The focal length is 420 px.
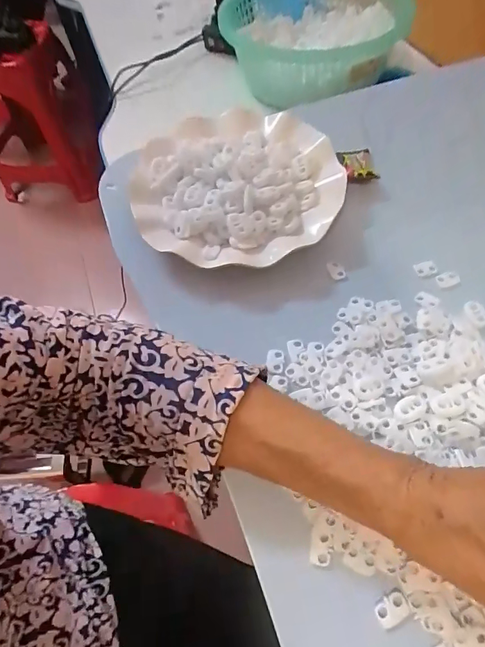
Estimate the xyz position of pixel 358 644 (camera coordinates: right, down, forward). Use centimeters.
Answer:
(6.2, 17.1, 22.6)

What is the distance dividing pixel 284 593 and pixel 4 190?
1.903 m

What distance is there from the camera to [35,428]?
263 millimetres

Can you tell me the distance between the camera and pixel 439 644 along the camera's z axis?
8.63 inches

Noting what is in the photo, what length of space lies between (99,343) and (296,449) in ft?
0.431

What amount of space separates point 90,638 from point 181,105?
740 millimetres

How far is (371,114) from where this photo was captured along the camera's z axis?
0.448 metres

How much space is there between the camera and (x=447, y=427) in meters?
0.273

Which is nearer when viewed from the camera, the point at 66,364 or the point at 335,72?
the point at 66,364

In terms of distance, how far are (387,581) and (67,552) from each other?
0.811 ft

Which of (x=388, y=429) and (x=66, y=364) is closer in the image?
(x=66, y=364)

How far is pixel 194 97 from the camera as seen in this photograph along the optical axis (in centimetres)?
70.9

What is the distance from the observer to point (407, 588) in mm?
233

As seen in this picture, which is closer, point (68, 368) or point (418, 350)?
point (68, 368)

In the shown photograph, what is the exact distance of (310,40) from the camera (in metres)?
0.611

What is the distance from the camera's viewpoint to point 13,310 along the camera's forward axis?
24.7cm

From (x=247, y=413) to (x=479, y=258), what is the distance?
0.240 m

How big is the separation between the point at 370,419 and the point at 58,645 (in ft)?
0.865

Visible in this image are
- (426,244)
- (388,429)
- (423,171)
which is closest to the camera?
(388,429)

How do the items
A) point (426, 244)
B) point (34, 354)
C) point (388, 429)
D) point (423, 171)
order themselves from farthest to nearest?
point (423, 171) → point (426, 244) → point (388, 429) → point (34, 354)

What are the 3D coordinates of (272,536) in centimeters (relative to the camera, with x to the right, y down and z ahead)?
(1.8, 12.5, 24.9)

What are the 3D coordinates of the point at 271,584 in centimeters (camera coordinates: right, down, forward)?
(1.7, 14.9, 24.2)

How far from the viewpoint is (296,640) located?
0.231 meters
